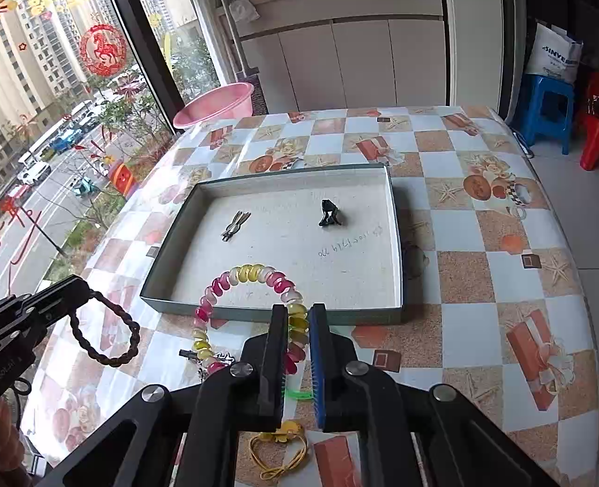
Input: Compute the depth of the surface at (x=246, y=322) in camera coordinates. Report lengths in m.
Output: 0.294 m
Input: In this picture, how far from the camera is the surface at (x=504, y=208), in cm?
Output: 30.5 cm
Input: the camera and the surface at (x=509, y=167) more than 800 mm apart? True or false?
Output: false
